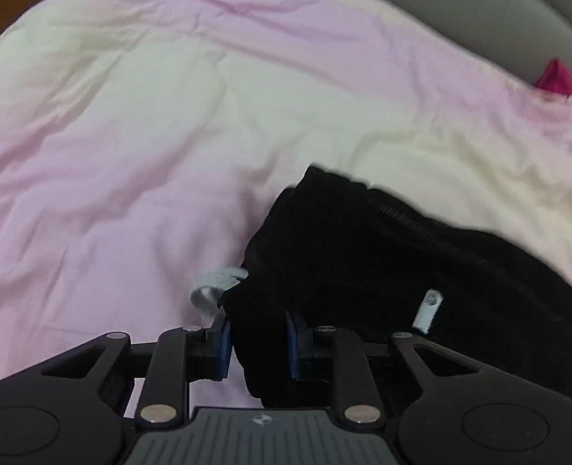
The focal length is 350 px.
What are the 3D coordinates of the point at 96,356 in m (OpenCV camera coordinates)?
(-0.052, 0.035, 0.079)

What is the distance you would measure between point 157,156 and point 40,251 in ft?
0.392

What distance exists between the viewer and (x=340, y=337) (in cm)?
9.7

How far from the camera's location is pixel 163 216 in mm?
232

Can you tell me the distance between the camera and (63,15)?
0.896ft

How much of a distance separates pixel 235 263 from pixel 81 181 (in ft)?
0.438

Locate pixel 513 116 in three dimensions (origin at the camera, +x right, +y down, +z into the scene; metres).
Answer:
(0.352, -0.174, 0.413)

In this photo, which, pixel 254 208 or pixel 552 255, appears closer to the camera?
pixel 254 208

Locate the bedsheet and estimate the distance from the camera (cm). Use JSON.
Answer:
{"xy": [120, 142], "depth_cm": 24.8}

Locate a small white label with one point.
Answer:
(428, 310)

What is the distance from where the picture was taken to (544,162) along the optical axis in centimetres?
37.9

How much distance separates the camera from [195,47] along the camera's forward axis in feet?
1.115

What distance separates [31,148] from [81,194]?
0.073 metres

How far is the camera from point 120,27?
1.027ft

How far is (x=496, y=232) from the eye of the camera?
32.7 centimetres

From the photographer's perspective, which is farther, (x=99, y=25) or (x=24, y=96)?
(x=99, y=25)

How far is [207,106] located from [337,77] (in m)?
0.177

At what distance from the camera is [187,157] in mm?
264

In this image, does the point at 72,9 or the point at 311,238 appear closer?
the point at 311,238
